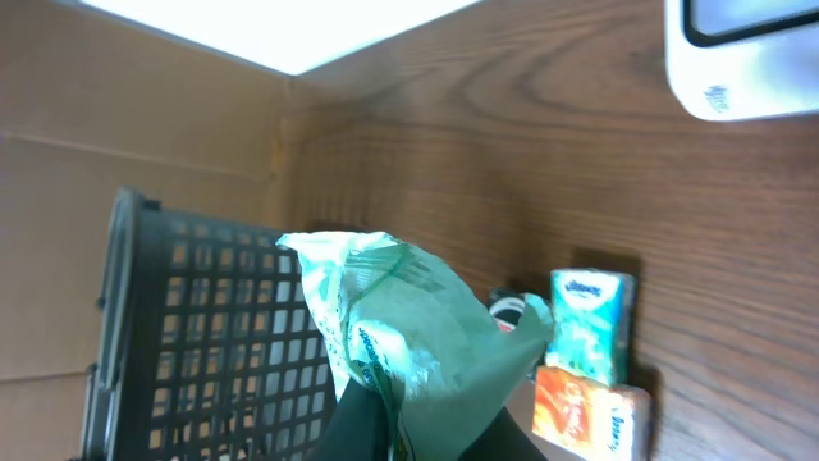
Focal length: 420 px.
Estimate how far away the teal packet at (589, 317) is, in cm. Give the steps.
Real size ≈ 7.3 cm
Edge pixels: (585, 376), (593, 270)
Apparent size = √((593 − 585)² + (376 − 270)²) = 106 px
Depth = focal length × real size / apparent size = 420 × 7.3 / 106 = 28.9 cm
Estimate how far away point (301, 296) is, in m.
0.495
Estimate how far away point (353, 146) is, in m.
0.628
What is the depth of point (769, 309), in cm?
23.6
